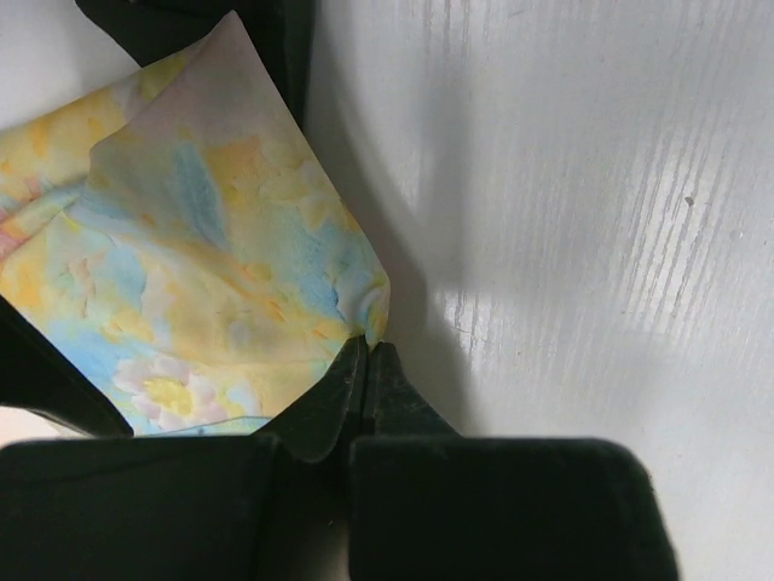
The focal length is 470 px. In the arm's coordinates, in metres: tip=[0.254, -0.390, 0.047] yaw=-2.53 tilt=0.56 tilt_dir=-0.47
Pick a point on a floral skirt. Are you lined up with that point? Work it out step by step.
Floral skirt: at (206, 279)
Where the gripper would land: (396, 311)
Offset right in the picture ≈ -0.064 m
Offset up in the picture ≈ 0.015 m
Picture right, in the arm's axes = (cos(yaw), sin(yaw)) = (cos(-2.53), sin(-2.53)) = (-0.819, -0.574)
Picture up, in the arm's axes = (-sin(yaw), cos(yaw)) = (0.574, -0.819)
Move = offset right * picture right + offset up * picture up = -0.064 * (-0.819, -0.574) + 0.015 * (0.574, -0.819) = (0.061, 0.024) m
New position = tip + move = (0.254, -0.390) + (0.061, 0.024) = (0.315, -0.366) m
Length of the move = sqrt(0.061^2 + 0.024^2) = 0.066 m
Lined up (within 0.02 m)? 0.066 >= 0.02, so no
